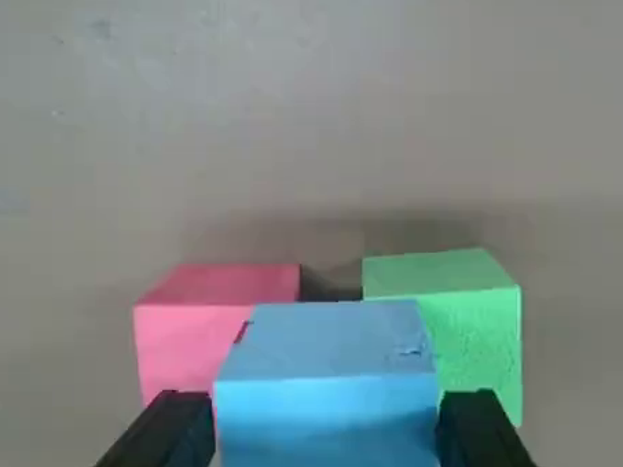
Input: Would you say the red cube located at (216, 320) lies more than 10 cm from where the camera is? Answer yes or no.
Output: Yes
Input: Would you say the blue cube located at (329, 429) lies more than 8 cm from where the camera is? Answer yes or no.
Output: Yes
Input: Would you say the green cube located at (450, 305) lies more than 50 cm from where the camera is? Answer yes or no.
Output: No
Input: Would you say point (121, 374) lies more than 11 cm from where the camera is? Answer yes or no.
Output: Yes
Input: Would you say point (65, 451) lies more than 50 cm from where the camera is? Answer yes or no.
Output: No
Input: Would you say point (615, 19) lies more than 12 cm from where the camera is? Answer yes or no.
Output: Yes
